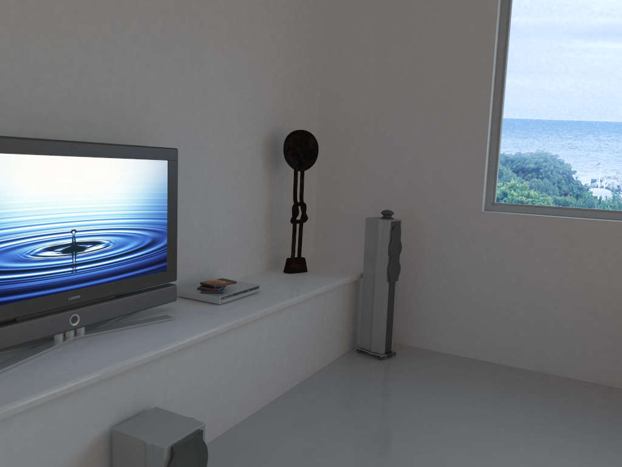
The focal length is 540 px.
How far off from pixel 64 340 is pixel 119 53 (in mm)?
1520

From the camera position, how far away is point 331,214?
16.1ft

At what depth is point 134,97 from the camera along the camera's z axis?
118 inches

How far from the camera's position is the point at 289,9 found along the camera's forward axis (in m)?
4.29

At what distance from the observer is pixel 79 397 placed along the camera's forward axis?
2139 millimetres

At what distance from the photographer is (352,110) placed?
4.71 m

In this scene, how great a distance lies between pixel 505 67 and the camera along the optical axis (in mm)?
4186

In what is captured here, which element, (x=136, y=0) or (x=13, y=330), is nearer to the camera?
(x=13, y=330)

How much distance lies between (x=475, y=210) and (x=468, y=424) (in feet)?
5.67

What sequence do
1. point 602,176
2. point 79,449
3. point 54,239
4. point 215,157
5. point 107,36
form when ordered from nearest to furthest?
point 79,449, point 54,239, point 107,36, point 215,157, point 602,176

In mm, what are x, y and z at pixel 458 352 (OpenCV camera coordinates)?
(1219, 979, 4440)

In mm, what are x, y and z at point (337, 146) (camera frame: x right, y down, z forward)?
(236, -778, 4811)

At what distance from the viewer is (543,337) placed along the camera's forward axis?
13.5 ft

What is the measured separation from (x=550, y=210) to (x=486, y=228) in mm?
483

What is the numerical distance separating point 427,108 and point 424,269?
133 cm

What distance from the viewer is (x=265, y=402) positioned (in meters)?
3.38

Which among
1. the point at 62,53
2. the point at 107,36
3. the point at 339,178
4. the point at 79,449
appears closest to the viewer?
the point at 79,449

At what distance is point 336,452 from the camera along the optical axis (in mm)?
2861

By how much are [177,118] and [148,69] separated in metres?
0.35

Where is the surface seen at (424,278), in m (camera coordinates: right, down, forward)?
(0.96, 0.38, 4.53)

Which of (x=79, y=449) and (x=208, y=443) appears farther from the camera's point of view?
(x=208, y=443)

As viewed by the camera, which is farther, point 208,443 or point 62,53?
point 208,443

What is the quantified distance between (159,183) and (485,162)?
2.55 meters
